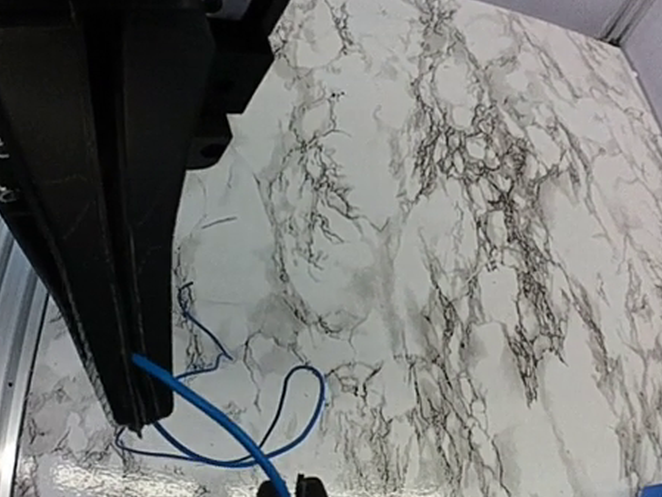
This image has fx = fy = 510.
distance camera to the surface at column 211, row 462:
0.312 metres
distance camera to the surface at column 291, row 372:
0.355 metres
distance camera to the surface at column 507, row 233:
0.459 metres
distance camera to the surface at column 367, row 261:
0.411 metres
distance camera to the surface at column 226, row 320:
0.362 metres
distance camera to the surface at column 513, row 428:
0.372 metres
